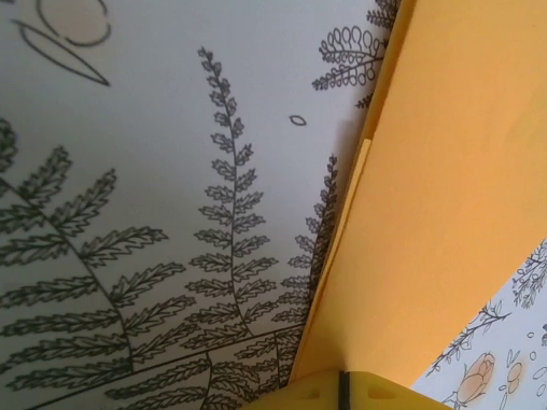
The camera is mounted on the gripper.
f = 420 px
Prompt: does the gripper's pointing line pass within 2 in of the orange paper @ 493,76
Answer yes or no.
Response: No.

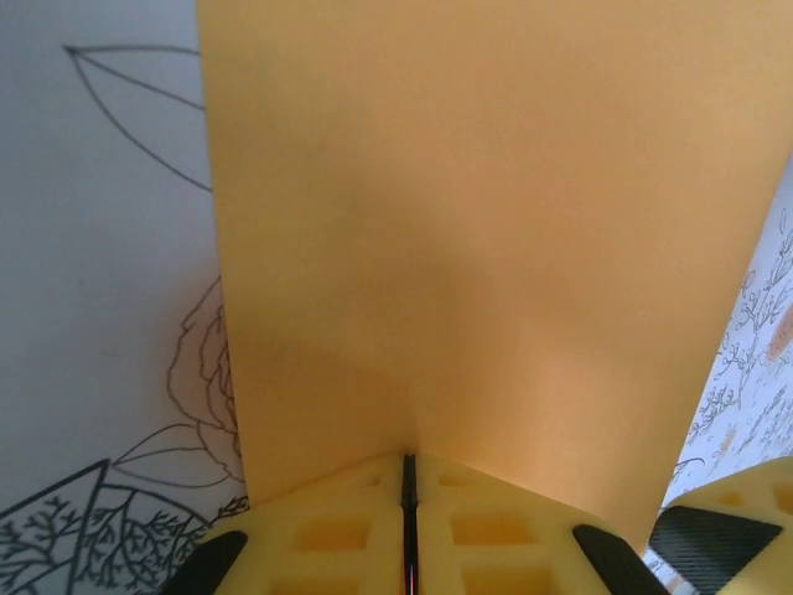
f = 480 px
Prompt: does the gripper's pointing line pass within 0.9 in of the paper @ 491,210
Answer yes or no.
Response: No.

